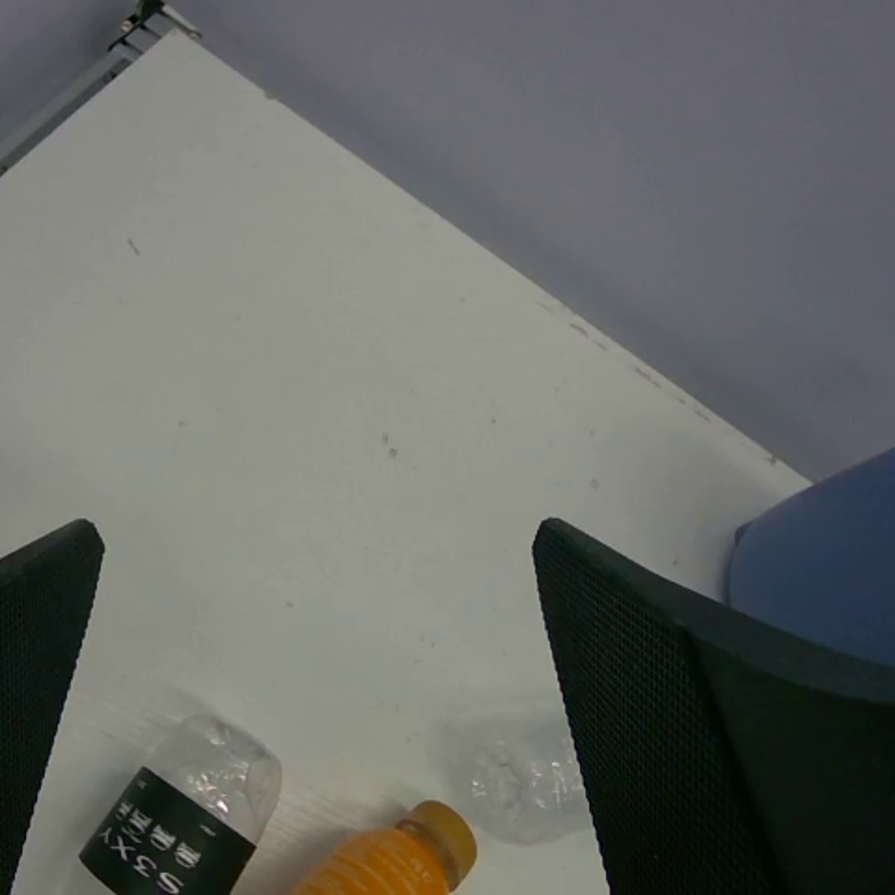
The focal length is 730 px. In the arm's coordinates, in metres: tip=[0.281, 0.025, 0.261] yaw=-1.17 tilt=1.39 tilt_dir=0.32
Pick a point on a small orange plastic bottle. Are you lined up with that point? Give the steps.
Small orange plastic bottle: pixel (424, 856)
Spot straight below the gripper: (106, 747)
Error right in the picture ≈ 0.147 m
Error up in the picture ≈ -0.046 m
Picture right, in the arm's axes = (cos(yaw), sin(yaw)) = (cos(-1.17), sin(-1.17)) = (0.390, -0.921)
Picture up, in the arm's axes = (-sin(yaw), cos(yaw)) = (0.921, 0.390)
Move = error right · picture right + error up · picture up = 0.147 · (0.390, -0.921) + (-0.046) · (0.921, 0.390) = (0.015, -0.153) m
Target = tip + move = (0.281, 0.025) + (0.015, -0.153) = (0.296, -0.128) m
Distance to move = √(0.015² + (-0.153)²) = 0.154 m
Lined up (within 0.02 m)? 0.154 ≥ 0.02, so no
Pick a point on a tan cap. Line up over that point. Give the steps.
Tan cap: pixel (437, 819)
Spot straight below the gripper: (106, 747)
Error right in the picture ≈ 0.163 m
Error up in the picture ≈ -0.029 m
Picture right, in the arm's axes = (cos(yaw), sin(yaw)) = (cos(-1.17), sin(-1.17)) = (0.390, -0.921)
Picture up, in the arm's axes = (-sin(yaw), cos(yaw)) = (0.921, 0.390)
Move = error right · picture right + error up · picture up = 0.163 · (0.390, -0.921) + (-0.029) · (0.921, 0.390) = (0.037, -0.161) m
Target = tip + move = (0.281, 0.025) + (0.037, -0.161) = (0.318, -0.136) m
Distance to move = √(0.037² + (-0.161)²) = 0.165 m
Lined up before moving (within 0.02 m)? 0.165 ≥ 0.02, so no
